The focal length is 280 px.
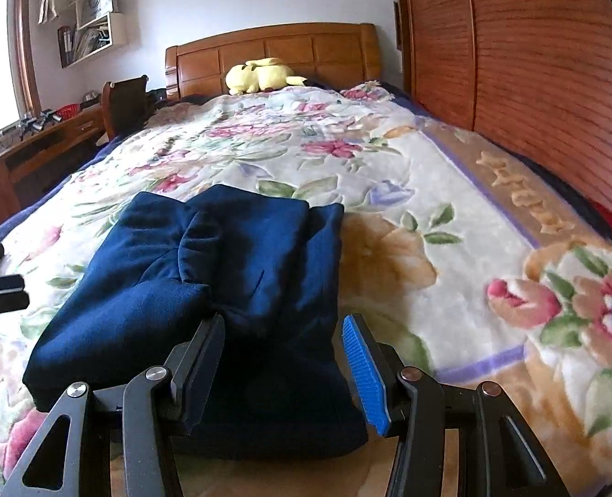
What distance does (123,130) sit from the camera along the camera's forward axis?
1.295m

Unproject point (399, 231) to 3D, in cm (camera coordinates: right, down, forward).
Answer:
(13.1, -2.4, 37.9)

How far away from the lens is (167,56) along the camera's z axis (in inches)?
61.48

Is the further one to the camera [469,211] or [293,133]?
[293,133]

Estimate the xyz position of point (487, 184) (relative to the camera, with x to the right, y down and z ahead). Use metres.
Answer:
(0.316, -0.108, 0.408)

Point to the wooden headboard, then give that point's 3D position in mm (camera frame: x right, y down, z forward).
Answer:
[272, 49], at (-210, -1378, 1604)

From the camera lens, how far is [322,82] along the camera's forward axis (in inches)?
67.97

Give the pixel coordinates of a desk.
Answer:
(10, 155)

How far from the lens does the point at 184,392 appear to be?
68mm

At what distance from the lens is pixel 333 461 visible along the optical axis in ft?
0.482

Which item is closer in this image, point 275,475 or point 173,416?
point 173,416

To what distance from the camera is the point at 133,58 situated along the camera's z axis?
5.026ft

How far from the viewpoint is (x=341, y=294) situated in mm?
290

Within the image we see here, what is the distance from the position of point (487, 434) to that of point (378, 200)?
0.438m

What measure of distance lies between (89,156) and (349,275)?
206.7cm

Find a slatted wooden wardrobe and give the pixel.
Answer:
(539, 63)

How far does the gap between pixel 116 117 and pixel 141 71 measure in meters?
0.808

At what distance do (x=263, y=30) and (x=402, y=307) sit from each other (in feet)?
6.725

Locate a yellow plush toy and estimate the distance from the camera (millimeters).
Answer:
[263,75], 1496 millimeters

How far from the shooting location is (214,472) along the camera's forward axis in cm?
14.2

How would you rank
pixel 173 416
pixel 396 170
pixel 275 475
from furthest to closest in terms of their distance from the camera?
pixel 396 170
pixel 275 475
pixel 173 416

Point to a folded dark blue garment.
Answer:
(212, 302)
